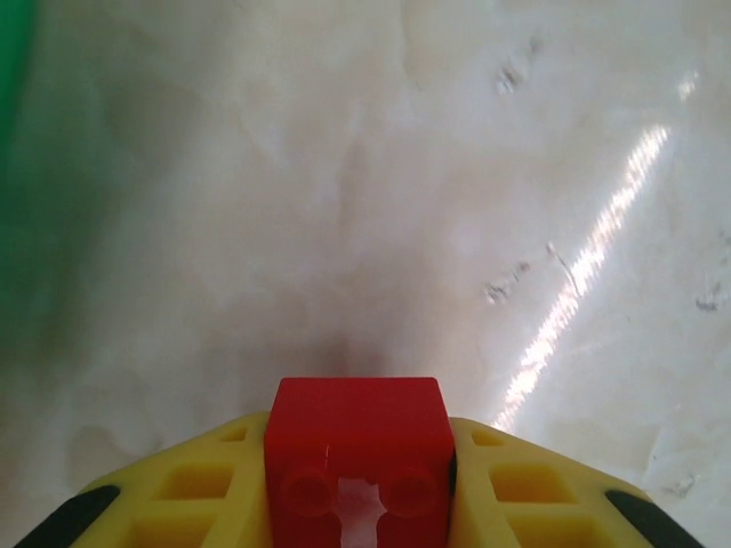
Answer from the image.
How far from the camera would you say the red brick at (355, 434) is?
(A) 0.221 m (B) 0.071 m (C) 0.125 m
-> (B)
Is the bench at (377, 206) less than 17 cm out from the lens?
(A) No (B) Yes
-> (B)
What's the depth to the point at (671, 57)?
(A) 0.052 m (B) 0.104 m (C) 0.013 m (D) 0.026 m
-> (B)
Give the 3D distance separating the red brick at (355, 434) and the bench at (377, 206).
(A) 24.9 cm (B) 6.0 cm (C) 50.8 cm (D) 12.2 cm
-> (B)
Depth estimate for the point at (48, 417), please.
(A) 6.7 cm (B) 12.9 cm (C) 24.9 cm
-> (B)
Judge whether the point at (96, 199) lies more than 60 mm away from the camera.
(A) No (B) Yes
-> (B)
